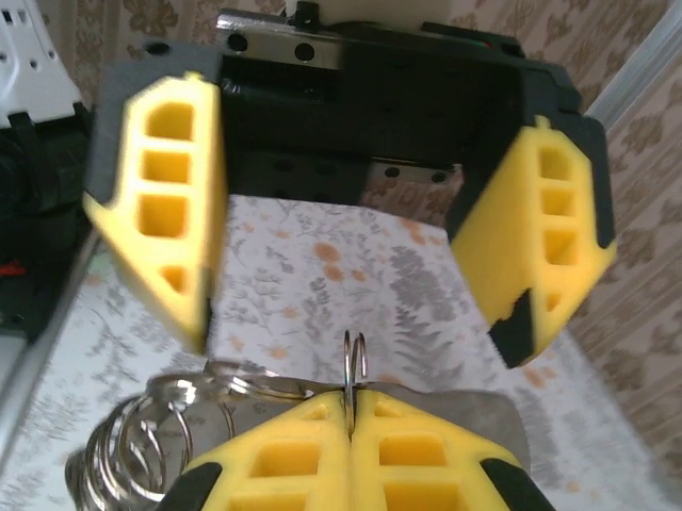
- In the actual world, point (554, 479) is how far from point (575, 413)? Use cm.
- 13.0 cm.
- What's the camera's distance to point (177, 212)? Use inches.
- 4.0 in.
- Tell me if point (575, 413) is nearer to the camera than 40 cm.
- Nope.
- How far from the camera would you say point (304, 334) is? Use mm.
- 459 mm.
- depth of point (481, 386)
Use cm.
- 51.3 cm.
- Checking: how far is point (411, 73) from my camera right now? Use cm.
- 12.7 cm.
